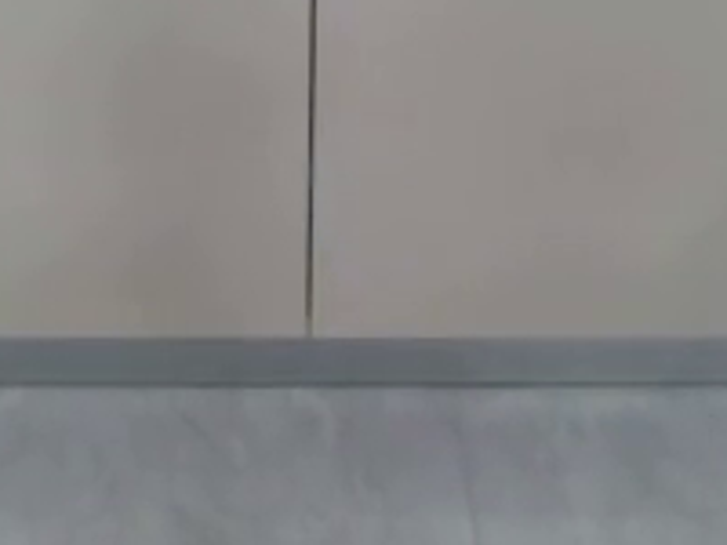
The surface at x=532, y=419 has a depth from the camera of 94.6cm.
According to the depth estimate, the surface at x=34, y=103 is 68.7cm from the camera.
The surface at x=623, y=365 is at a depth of 96.1cm.
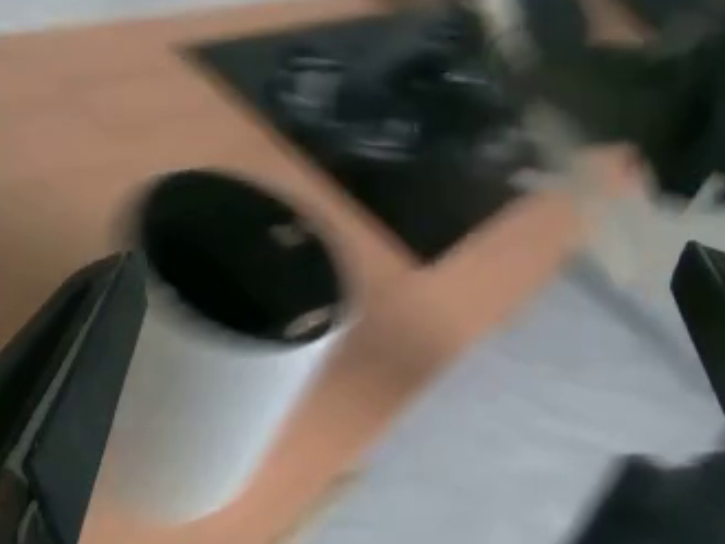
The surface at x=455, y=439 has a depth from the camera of 169.8cm.
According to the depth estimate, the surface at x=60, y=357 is 9.9cm from the camera.
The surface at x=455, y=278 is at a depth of 77.6cm.
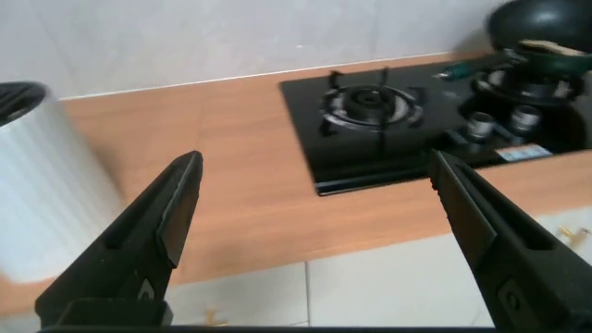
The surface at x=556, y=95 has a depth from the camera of 57.6cm.
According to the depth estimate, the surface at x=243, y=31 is 71.7cm from the camera.
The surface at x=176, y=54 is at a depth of 72.2cm.
